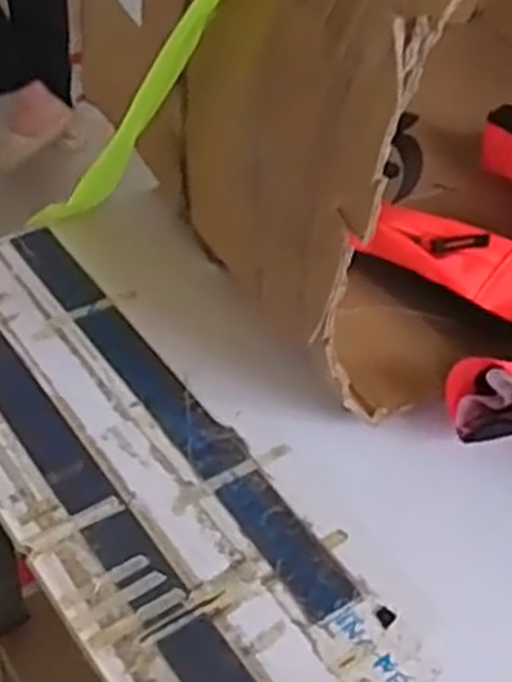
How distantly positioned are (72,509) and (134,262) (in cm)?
26.1

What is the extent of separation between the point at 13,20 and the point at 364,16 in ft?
5.62

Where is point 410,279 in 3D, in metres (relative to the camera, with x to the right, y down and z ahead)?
(0.126, -0.049, 0.751)

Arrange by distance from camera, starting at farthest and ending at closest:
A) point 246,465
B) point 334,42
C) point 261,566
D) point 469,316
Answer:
point 469,316 > point 246,465 > point 261,566 > point 334,42

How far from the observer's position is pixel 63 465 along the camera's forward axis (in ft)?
2.10

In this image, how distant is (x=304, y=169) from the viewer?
0.56 meters

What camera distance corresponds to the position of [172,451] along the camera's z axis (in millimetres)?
662

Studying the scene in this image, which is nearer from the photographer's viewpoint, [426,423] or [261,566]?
[261,566]

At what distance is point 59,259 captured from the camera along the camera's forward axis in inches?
31.19

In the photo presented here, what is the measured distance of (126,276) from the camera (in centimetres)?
78.5

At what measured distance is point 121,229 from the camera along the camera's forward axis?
2.720 ft

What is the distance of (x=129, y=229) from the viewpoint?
2.721 ft

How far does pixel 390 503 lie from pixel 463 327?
167 mm

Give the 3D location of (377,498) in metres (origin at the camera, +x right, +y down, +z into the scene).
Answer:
(0.087, 0.114, 0.645)

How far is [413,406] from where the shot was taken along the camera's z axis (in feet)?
2.26

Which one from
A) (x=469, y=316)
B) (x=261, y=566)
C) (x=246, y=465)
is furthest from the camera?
(x=469, y=316)

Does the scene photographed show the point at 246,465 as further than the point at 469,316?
No

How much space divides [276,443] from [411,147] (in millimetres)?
332

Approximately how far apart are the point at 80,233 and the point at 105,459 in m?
0.26

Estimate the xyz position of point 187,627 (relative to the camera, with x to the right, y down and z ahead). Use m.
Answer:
(-0.043, 0.182, 0.563)

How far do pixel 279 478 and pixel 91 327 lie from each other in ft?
0.69

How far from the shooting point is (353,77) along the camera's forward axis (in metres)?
0.50
